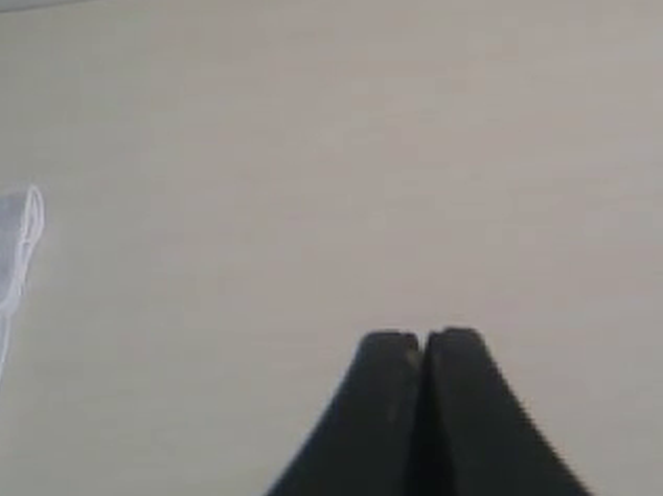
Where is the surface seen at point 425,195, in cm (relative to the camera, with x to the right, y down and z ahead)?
(4.1, -2.2, 44.4)

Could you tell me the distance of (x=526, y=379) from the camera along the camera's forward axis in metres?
0.355

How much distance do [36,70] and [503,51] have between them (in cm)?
26.3

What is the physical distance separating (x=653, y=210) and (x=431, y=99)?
13.4 cm

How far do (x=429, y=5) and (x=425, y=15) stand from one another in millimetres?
12

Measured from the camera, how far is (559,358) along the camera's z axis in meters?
0.360

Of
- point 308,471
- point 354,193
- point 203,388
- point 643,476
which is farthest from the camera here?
point 354,193

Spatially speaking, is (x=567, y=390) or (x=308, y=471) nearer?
(x=308, y=471)

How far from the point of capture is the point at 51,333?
0.415 meters

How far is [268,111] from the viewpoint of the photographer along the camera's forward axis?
51.7cm

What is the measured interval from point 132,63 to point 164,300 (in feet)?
0.676

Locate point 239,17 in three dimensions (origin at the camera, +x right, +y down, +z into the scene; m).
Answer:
(-0.055, -0.136, 0.606)

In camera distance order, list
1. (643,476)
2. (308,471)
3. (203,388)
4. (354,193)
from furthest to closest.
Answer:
(354,193) > (203,388) > (643,476) > (308,471)

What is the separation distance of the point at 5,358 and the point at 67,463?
0.065m

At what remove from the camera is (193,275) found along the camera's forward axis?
42.8 centimetres

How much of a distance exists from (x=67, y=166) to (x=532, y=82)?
22.9cm

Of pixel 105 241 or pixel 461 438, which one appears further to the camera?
pixel 105 241

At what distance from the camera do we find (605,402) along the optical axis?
0.343 m

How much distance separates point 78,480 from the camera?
0.357 meters

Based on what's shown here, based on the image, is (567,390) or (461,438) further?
(567,390)

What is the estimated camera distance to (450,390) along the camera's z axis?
10.1 centimetres

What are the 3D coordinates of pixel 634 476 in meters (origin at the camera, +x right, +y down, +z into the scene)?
(0.093, 0.069, 0.319)

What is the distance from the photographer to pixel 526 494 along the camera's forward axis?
0.274ft
